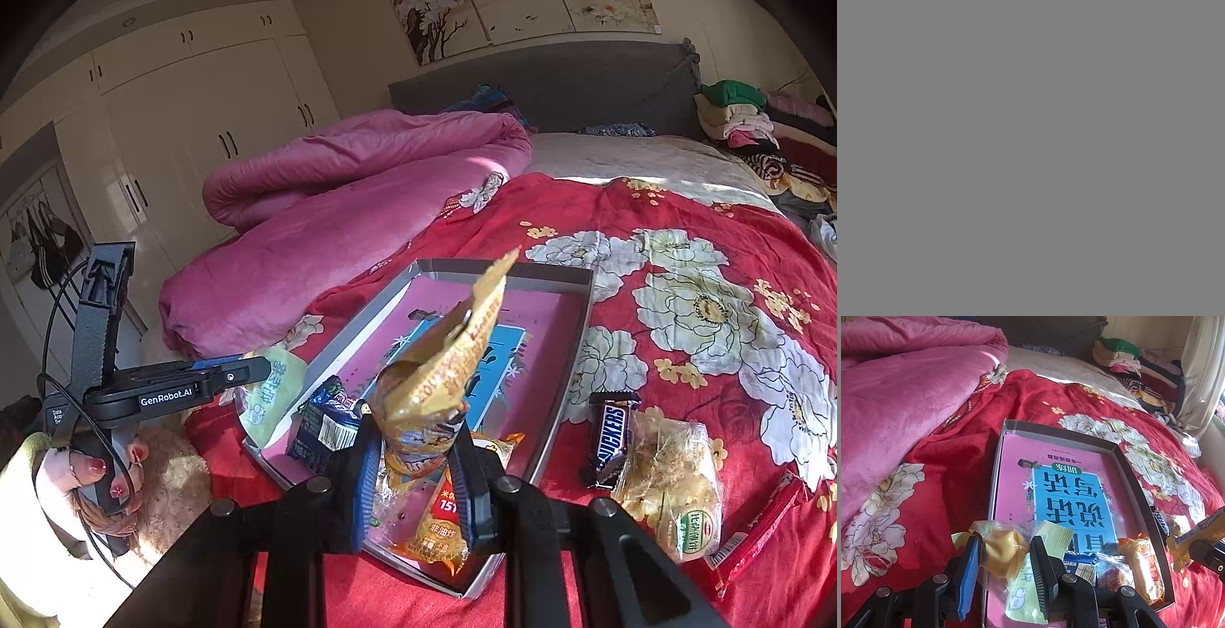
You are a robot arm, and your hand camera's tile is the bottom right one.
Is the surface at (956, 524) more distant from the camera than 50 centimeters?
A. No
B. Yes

A

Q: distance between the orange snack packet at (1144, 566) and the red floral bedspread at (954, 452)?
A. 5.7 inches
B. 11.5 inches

B

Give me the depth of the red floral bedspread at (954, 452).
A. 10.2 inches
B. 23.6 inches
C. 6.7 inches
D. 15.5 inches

A

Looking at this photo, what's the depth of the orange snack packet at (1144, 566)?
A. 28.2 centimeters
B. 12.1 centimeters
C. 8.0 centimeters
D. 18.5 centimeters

D

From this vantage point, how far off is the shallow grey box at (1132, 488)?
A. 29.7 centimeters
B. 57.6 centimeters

A

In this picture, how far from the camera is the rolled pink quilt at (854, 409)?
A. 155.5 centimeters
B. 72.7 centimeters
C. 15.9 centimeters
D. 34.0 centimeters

C

